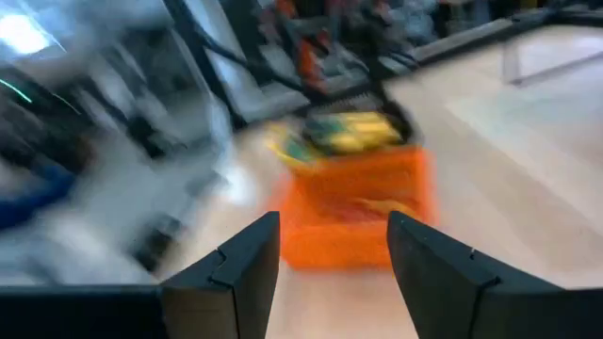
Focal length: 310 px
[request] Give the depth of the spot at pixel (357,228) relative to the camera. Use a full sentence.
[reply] The depth of the spot at pixel (357,228) is 25.6 cm.
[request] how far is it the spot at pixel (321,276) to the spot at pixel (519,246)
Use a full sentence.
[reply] Between the spot at pixel (321,276) and the spot at pixel (519,246), the distance is 16.6 cm.
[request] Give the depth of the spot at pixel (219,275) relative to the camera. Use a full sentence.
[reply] Relative to the camera, the spot at pixel (219,275) sits at a depth of 6.2 cm.
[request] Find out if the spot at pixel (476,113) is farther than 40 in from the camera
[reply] No.
